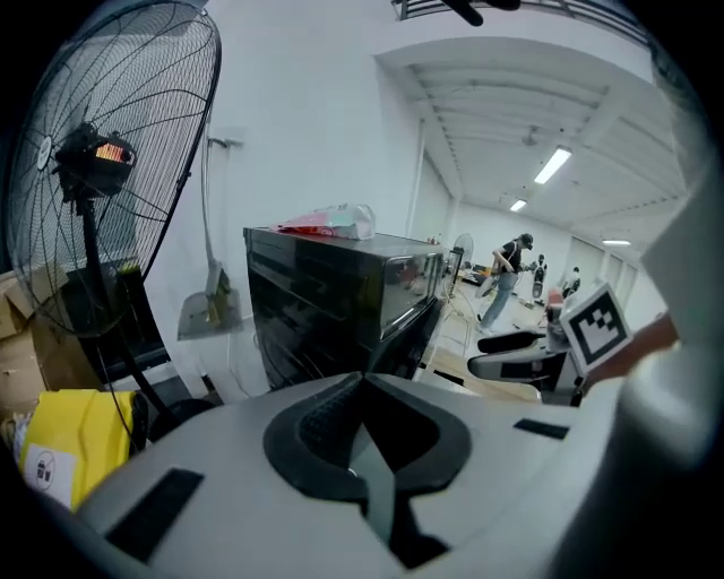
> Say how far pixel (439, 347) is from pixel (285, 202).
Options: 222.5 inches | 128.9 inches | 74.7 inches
74.7 inches
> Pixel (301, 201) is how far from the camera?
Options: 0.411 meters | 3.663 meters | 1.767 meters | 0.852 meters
0.852 meters
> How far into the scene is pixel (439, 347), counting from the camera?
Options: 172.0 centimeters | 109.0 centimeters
172.0 centimeters
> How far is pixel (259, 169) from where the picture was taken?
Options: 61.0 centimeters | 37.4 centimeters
61.0 centimeters
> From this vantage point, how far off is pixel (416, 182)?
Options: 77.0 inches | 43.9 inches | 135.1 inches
77.0 inches
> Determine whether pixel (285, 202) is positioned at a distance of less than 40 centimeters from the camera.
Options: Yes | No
No
